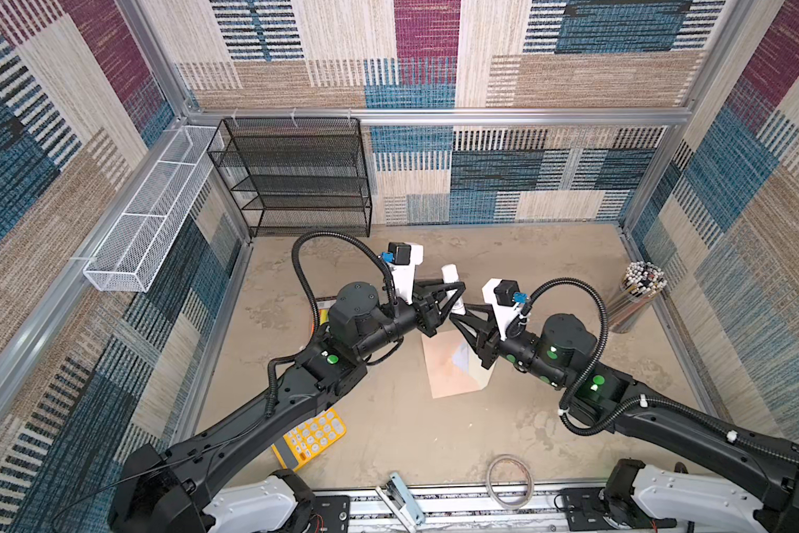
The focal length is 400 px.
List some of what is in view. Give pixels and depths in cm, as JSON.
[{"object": "cup of pencils", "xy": [642, 282], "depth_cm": 86.2}, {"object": "black wire shelf rack", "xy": [289, 174], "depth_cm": 111.7}]
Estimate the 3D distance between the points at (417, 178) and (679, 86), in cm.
66.8
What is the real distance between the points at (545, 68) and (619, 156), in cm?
35.4
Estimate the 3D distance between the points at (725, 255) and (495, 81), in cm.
63.7
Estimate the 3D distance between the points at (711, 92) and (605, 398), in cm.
78.8
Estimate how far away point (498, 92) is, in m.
0.938
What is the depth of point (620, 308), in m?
0.934
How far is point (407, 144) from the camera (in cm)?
105.1
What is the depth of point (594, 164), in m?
1.104
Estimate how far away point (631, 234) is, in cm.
125.0
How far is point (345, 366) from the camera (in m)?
0.553
